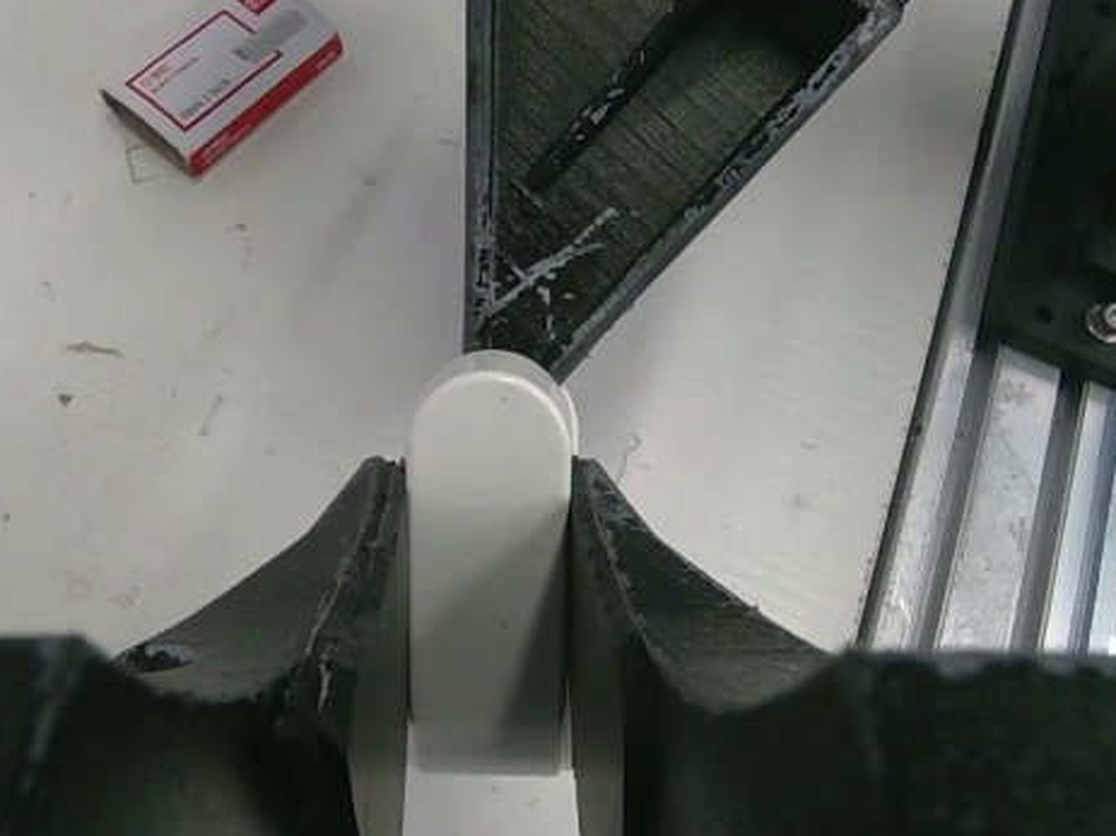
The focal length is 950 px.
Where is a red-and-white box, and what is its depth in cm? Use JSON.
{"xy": [232, 71], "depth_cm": 29.6}
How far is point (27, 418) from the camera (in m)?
0.264
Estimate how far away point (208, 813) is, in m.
0.052
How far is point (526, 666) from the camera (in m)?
0.127
